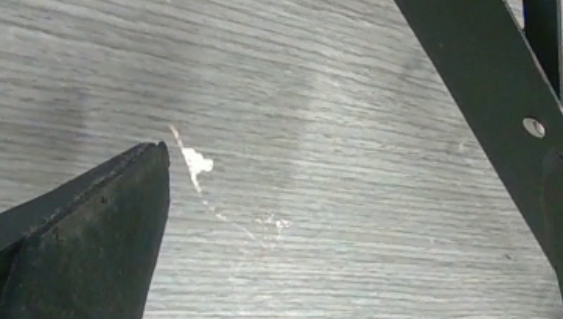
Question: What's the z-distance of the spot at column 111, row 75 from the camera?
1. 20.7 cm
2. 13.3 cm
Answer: 1

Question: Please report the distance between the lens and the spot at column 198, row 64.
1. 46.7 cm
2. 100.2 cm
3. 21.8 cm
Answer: 3

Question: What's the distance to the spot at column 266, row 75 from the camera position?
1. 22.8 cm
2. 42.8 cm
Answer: 1

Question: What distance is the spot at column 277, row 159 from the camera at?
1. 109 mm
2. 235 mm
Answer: 2

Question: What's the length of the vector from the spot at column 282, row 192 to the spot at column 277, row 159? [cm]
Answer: 1.2 cm.

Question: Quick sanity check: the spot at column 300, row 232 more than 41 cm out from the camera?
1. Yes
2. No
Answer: 2

